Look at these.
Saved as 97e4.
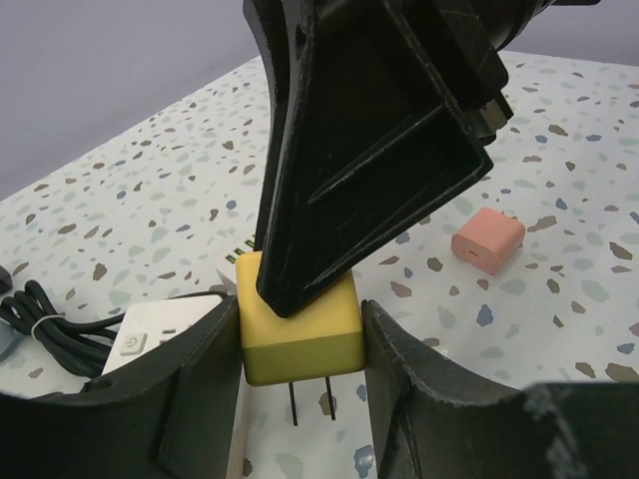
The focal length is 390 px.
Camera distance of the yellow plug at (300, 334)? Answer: The depth is 12.3 centimeters.
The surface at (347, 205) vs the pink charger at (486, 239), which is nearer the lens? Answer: The surface at (347, 205) is the nearer one.
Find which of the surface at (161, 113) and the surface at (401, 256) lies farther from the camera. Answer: The surface at (161, 113) lies farther out.
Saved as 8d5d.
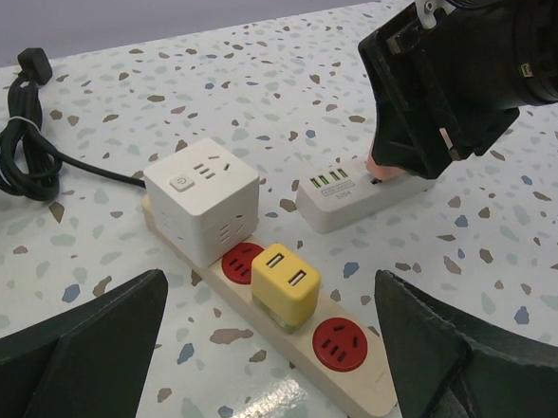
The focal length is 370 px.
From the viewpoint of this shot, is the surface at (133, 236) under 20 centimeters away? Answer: no
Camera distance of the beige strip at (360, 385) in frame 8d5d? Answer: Maybe 22.5 centimeters.
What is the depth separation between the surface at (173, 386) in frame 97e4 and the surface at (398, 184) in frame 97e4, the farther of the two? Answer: by 4.6 centimeters
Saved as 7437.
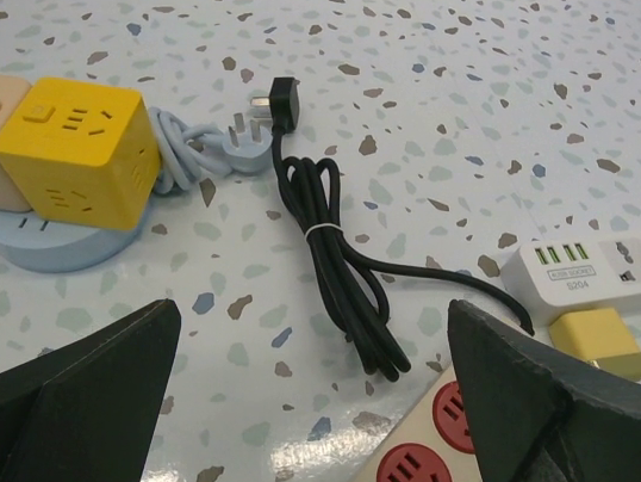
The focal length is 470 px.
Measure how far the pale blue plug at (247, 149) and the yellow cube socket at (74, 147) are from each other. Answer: About 12.3 centimeters, straight-line.
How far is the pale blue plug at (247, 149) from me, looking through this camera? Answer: That's 33.6 centimeters.
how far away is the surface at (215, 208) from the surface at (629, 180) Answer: My estimate is 35.2 centimeters.
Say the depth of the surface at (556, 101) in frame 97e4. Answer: Depth: 47.4 centimeters.
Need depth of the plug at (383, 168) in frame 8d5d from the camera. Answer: About 31.9 centimeters from the camera.
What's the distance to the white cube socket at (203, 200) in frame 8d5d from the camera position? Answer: The camera is 23.7 centimeters from the white cube socket at (203, 200) in frame 8d5d.
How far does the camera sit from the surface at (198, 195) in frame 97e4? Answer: It's 45.3 centimeters away.
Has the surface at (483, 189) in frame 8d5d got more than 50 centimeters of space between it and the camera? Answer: no
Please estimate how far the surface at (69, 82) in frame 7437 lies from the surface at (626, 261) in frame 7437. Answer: Around 36.4 centimeters.
